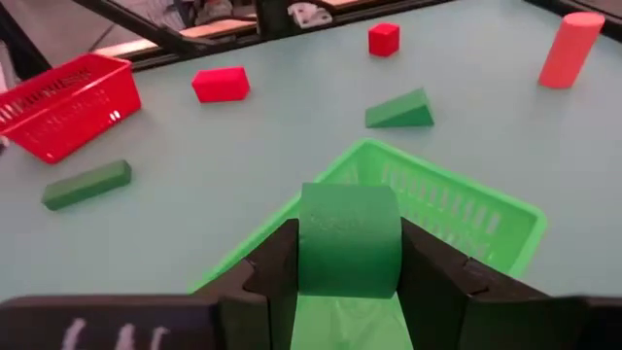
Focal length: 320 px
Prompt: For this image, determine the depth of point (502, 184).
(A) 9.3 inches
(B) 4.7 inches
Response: (A) 9.3 inches

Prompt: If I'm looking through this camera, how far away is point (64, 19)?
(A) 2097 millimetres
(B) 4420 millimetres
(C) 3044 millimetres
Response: (C) 3044 millimetres

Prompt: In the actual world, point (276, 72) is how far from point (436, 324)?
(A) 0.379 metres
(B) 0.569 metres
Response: (A) 0.379 metres

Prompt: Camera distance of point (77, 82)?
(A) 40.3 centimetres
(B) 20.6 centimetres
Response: (A) 40.3 centimetres

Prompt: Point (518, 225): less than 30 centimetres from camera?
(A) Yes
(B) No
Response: (A) Yes

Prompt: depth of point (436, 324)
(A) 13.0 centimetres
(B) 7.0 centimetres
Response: (B) 7.0 centimetres

